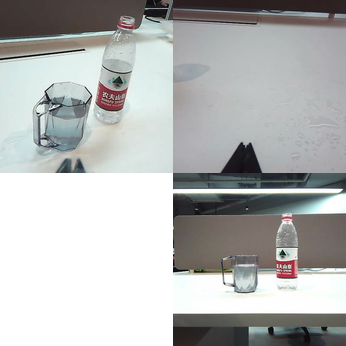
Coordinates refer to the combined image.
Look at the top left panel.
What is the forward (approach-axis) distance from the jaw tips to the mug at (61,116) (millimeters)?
244 millimeters along the approach axis.
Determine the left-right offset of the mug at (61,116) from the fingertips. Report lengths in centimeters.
5.0 centimeters left, more or less.
